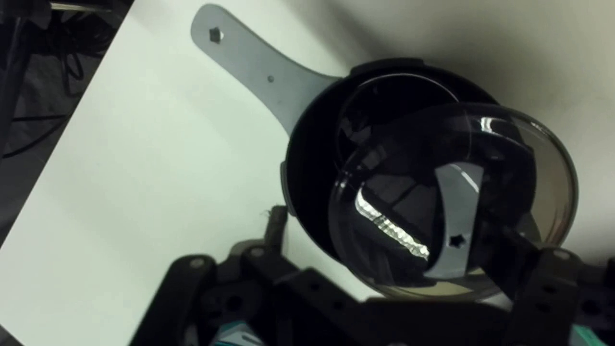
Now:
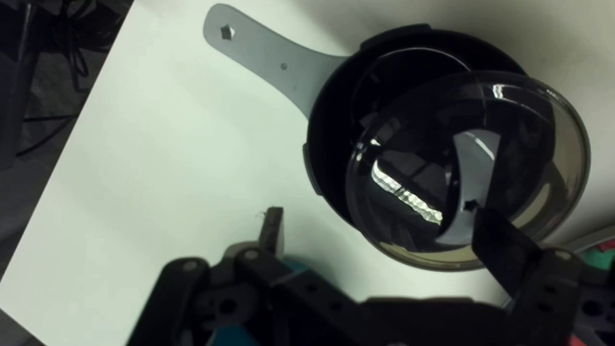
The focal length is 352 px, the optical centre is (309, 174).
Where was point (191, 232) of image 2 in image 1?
[175, 245]
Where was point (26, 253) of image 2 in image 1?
[10, 254]
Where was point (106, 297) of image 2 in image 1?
[87, 303]
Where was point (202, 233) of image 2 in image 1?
[186, 247]
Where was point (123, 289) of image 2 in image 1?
[105, 296]
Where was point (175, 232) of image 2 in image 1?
[158, 244]
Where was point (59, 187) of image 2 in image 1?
[45, 191]
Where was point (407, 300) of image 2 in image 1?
on the gripper
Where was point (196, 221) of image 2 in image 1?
[180, 234]
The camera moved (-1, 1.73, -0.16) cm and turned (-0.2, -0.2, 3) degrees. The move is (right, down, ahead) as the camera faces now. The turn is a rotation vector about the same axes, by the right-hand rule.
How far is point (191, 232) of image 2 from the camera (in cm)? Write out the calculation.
In image 1: (175, 245)
Lens distortion: small
Corrected for the turn = (175, 245) rotated by (0.2, 0.2, -3) degrees = (180, 250)
Disparity in y = 250 - 232 = 18 px
Pixels from centre = 250 - 174 = 76 px
Depth = (focal length · move down - pixels from centre · move ahead) / disparity = (352 · 1.73 - 76 · (-0.16)) / 18 = (608.96 - (-12.16)) / 18 = 621.12 / 18 = 34.5 cm
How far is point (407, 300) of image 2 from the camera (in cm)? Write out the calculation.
In image 1: it moves with the camera, so can't triangulate
Estimated depth ≈ 9.8 cm
